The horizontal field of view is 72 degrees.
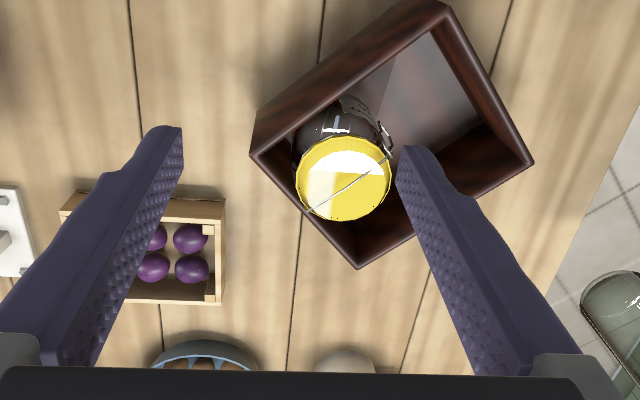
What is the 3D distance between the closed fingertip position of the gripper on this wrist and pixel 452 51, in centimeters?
28.3

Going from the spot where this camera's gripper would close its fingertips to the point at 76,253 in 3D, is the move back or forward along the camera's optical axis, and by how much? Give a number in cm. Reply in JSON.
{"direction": "back", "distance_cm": 7.4}

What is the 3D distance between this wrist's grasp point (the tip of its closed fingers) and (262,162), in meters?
0.22

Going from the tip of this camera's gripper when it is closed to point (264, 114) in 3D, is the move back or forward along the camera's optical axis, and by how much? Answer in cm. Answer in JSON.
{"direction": "forward", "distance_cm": 27.6}

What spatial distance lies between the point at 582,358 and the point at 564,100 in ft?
1.59

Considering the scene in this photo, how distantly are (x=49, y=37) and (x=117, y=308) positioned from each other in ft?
1.41

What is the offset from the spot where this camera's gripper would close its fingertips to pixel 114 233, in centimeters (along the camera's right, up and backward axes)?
(-3.7, -2.4, 6.5)

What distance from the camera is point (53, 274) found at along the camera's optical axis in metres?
0.09

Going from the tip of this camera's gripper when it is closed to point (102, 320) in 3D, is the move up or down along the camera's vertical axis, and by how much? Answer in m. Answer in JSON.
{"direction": "down", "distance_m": 0.041}

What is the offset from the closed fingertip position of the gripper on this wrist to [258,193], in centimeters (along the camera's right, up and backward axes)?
(-6.3, -0.9, -36.1)

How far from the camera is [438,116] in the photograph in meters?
0.48

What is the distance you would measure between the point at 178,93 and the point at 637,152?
5.079 ft

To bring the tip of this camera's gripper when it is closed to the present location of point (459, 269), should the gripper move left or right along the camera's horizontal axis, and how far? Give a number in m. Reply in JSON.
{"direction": "right", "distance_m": 0.045}

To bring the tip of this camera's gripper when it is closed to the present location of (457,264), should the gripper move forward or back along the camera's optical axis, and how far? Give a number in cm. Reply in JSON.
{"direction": "back", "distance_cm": 5.7}

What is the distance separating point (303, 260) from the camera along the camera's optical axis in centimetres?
58.4

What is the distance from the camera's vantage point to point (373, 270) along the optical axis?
0.60 meters

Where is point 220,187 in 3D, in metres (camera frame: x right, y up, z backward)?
(-0.117, 0.015, -0.521)

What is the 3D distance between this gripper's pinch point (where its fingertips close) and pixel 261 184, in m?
0.36

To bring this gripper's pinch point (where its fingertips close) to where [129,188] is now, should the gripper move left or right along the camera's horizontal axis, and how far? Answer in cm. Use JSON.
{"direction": "left", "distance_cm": 4.1}

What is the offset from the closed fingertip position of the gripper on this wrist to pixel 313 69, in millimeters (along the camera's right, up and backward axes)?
(3, 115, -279)
